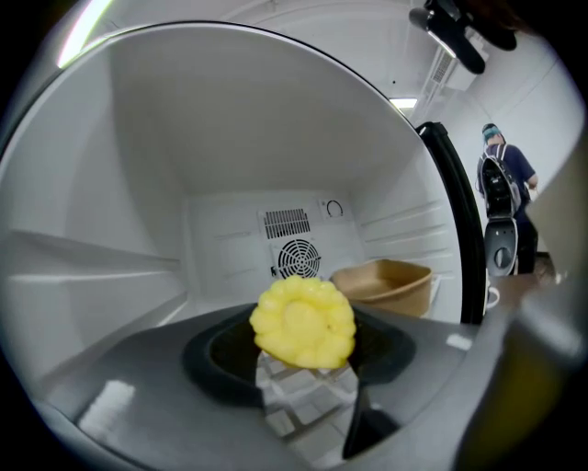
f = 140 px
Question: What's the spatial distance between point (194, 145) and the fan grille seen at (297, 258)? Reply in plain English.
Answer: Roughly 22.3 cm in a straight line.

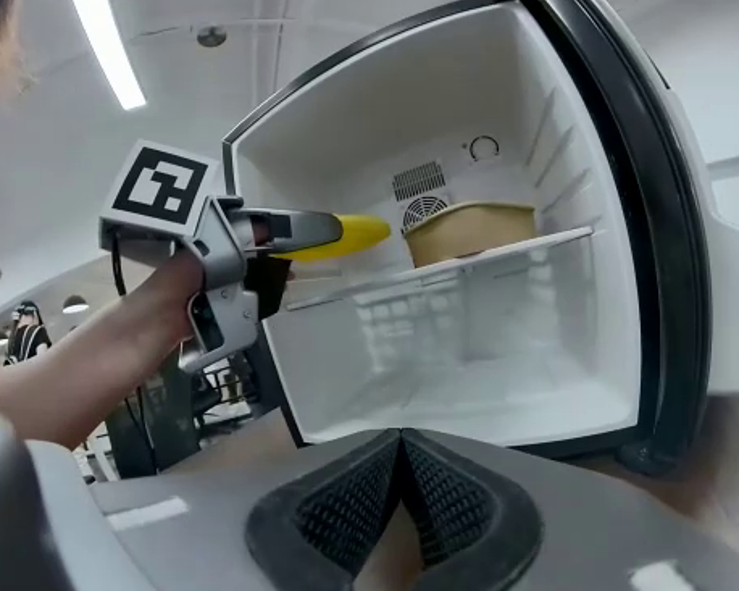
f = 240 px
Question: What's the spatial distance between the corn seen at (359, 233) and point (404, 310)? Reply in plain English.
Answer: Roughly 22.0 cm in a straight line.

